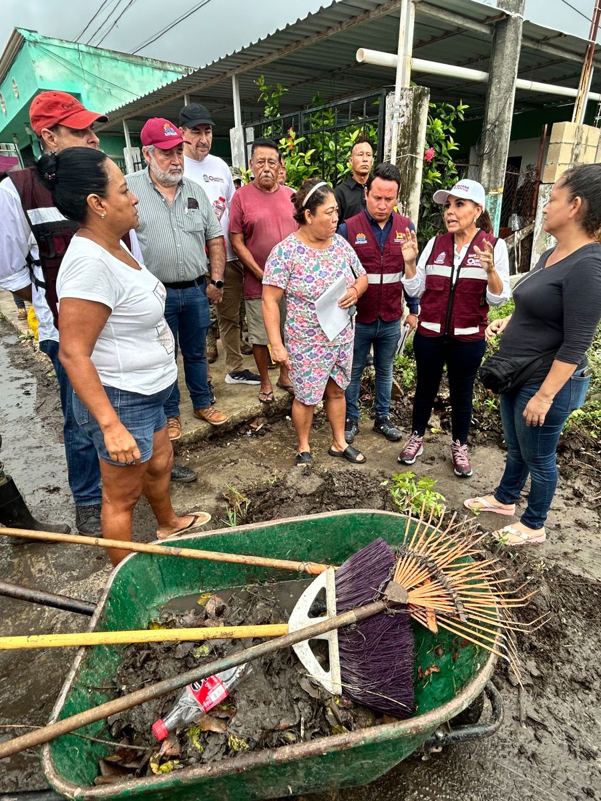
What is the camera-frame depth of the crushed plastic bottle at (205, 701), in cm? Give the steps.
Edge pixels: (152, 727), (249, 665)
True size across the view ≈ 38.6 cm
Size in pixels = sqrt((249 - 152)^2 + (727 - 665)^2) = 115 px
Focal length ≈ 470 px
Depth = focal length * true size / size in pixels = 470 * 38.6 / 115 = 157.8 cm
